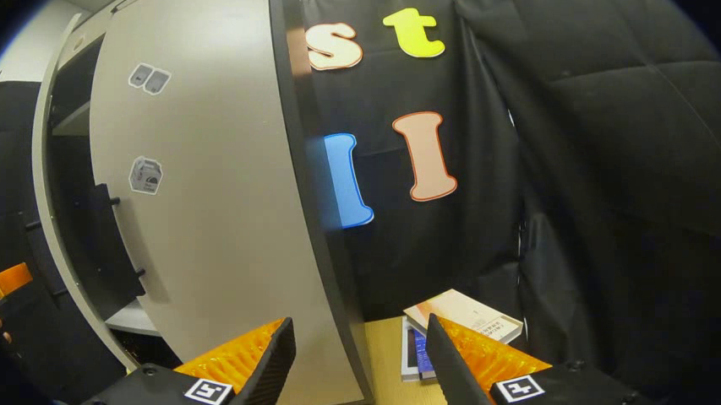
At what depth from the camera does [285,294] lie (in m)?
0.271

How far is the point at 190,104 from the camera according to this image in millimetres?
217

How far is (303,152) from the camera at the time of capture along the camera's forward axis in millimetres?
255

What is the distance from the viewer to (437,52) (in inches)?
30.33

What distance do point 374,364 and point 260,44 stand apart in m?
0.763

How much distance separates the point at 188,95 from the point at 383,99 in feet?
2.085

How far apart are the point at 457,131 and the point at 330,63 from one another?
467 millimetres

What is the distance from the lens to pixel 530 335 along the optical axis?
2.342ft

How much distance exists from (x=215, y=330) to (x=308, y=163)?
25.7cm

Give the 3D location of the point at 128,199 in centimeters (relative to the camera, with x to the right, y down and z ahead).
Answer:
(-25.2, -0.6, 21.2)

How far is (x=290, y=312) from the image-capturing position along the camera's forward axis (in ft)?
0.903

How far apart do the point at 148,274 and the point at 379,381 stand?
1.844 feet

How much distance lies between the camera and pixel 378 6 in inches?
29.12

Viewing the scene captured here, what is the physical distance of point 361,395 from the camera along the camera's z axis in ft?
1.071

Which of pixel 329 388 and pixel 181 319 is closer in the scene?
pixel 181 319

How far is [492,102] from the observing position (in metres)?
0.765

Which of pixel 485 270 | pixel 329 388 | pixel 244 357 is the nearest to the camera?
pixel 244 357

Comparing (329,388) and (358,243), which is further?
(358,243)

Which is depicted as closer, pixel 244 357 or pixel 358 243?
pixel 244 357

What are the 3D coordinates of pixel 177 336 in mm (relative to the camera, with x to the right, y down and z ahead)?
(-242, 200, 252)

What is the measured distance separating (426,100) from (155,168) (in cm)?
77.1

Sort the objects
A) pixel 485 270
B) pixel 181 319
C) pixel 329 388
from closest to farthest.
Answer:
1. pixel 181 319
2. pixel 329 388
3. pixel 485 270

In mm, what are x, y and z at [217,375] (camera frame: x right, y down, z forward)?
(-57, 78, 74)
